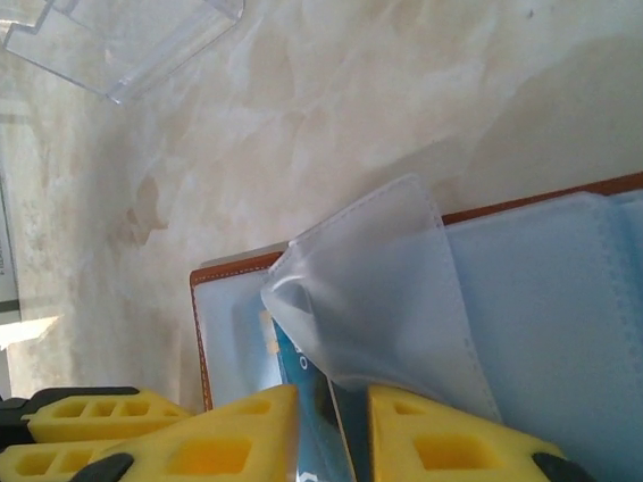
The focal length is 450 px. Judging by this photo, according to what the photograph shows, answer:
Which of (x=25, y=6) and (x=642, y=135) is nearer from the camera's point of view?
(x=642, y=135)

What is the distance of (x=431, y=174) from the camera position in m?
0.091

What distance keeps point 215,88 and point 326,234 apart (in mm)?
77

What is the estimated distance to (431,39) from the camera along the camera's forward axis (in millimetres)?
88

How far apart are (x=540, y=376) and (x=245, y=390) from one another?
0.093m

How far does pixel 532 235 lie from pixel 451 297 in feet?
0.061

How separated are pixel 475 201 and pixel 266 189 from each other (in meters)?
0.067

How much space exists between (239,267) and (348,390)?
0.199 feet

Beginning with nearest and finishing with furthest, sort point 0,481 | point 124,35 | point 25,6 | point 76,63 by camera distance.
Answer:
point 0,481
point 124,35
point 76,63
point 25,6

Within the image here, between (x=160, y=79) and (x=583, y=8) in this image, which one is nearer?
(x=583, y=8)

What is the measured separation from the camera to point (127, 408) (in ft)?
0.575

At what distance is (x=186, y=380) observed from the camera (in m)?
0.185

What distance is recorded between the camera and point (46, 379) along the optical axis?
408 millimetres

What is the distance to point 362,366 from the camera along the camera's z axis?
95 mm

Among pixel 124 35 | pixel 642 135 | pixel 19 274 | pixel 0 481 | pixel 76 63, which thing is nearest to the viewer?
pixel 642 135

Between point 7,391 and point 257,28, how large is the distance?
26.29 inches

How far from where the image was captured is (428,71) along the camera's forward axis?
0.089 metres

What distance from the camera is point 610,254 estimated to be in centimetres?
6.4

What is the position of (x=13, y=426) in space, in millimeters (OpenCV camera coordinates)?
(-109, 65, 159)

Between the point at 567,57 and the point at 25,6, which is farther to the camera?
the point at 25,6

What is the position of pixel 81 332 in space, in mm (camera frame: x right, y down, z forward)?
(-161, 61, 302)

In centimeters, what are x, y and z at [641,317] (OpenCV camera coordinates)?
(4.6, 1.1, 6.2)

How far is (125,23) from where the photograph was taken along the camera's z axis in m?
0.202
